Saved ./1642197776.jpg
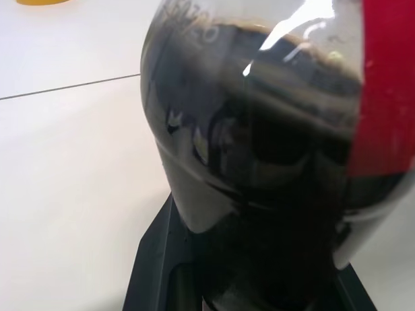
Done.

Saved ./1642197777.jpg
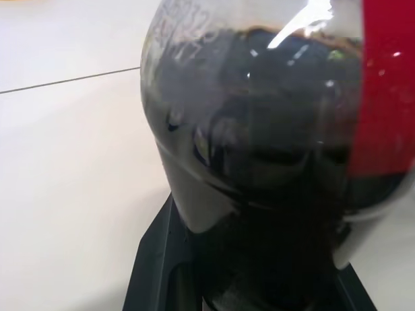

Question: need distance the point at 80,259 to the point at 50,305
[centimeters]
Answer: ~2.0 centimeters

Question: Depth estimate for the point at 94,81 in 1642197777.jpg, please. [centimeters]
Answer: ~22.0 centimeters

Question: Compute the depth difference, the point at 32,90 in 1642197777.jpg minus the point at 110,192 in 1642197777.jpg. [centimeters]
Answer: ~6.2 centimeters

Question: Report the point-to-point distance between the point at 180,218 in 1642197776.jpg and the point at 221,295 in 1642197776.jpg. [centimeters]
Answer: ~2.1 centimeters

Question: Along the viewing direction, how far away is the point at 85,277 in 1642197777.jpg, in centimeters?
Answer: ~11.6 centimeters

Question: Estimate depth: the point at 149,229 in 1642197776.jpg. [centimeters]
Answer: ~6.8 centimeters

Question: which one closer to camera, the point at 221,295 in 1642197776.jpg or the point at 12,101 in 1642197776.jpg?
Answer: the point at 221,295 in 1642197776.jpg

